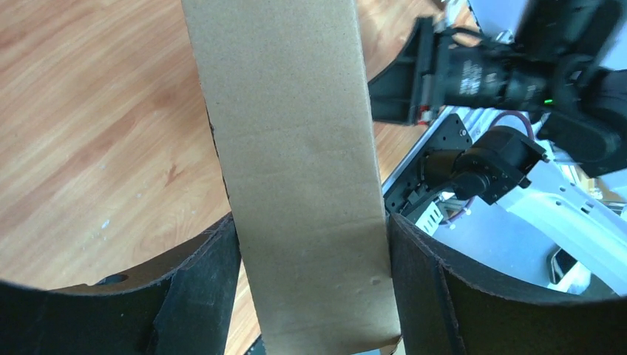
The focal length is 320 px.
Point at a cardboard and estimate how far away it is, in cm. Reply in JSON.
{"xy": [277, 48], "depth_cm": 11.0}
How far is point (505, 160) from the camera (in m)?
0.364
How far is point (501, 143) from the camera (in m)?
0.376
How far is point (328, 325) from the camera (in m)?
0.133
